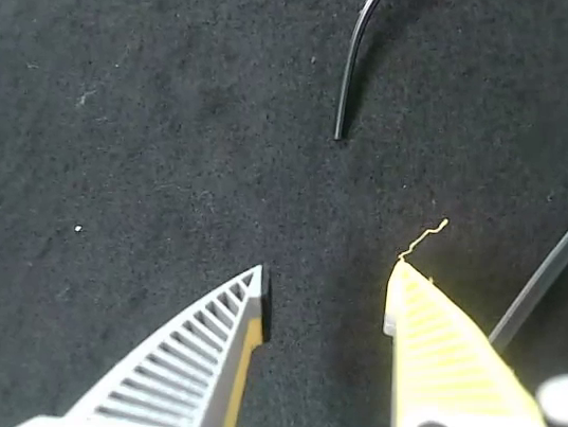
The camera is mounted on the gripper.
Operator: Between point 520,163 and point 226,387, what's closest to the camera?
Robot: Point 226,387
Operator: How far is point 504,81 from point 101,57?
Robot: 0.152m
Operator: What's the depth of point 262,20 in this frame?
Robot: 0.180m
